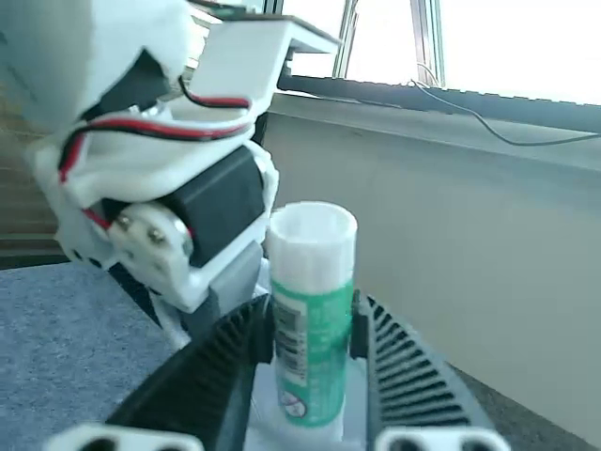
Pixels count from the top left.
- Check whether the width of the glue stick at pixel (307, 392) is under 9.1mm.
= no
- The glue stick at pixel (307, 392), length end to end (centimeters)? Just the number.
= 6.7
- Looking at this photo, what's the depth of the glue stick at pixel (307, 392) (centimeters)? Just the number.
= 12.1
